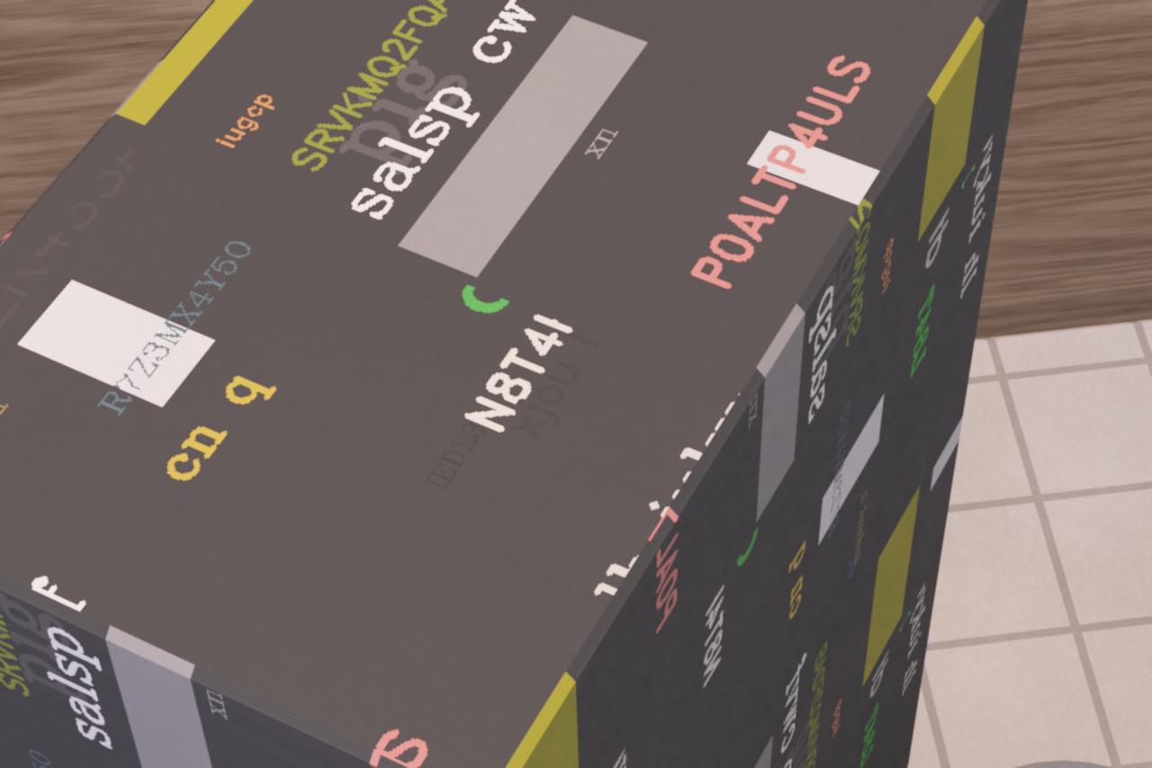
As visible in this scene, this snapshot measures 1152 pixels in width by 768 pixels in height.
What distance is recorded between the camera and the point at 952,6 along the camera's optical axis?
23.5 cm

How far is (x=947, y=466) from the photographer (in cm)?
29.9

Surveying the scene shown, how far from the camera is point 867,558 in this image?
0.906ft

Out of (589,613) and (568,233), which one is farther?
(568,233)

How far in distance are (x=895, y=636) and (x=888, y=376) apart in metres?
0.07

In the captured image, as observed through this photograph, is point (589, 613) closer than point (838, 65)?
Yes

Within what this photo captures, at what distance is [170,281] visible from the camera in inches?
8.52

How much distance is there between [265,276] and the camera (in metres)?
0.22

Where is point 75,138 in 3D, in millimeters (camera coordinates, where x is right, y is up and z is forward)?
(-143, 70, 764)

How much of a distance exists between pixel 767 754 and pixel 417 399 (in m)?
0.07

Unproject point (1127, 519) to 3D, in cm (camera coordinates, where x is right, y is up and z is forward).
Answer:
(8.3, -2.0, 40.1)

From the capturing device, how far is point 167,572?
0.652 feet

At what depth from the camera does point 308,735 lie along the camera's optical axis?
0.626 feet

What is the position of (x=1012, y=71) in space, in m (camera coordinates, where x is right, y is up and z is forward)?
(0.041, 0.029, 0.252)

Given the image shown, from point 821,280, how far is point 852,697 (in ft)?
0.31

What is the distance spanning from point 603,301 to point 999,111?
0.06m

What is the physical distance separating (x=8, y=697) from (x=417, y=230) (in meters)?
0.05

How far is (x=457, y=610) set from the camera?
0.20 meters

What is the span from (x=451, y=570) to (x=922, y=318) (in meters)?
0.07

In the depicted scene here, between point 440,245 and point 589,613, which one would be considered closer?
point 589,613

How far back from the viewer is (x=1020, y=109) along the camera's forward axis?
2.645 ft
